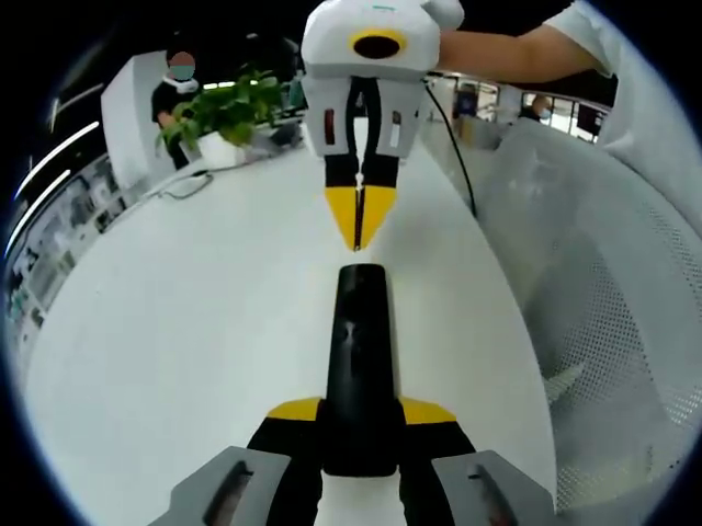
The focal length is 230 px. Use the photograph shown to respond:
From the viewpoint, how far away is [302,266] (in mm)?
208

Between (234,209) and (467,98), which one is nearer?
(234,209)

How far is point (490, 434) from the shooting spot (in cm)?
10.0

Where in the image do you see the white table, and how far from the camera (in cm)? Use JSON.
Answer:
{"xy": [197, 329], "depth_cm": 15.9}

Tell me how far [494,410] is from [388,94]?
21.3 centimetres

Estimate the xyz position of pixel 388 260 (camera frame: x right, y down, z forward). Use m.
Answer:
(0.023, -0.020, 0.209)

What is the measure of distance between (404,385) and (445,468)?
7.8cm

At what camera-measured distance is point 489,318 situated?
0.159 m

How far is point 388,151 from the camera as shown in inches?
5.35

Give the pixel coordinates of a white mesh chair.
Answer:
(614, 329)

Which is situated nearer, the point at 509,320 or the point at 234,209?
the point at 509,320

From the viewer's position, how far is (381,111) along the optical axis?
12.4 cm

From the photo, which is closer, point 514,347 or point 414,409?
point 414,409

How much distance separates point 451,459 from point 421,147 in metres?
0.669

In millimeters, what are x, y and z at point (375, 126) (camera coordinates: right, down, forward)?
(8, -107, 133)

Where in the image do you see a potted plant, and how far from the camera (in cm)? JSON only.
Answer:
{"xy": [225, 110], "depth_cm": 37.6}

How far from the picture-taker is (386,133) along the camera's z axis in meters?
0.130

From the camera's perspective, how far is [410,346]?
148 mm

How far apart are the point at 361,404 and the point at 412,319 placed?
0.245ft

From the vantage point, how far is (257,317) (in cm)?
16.8
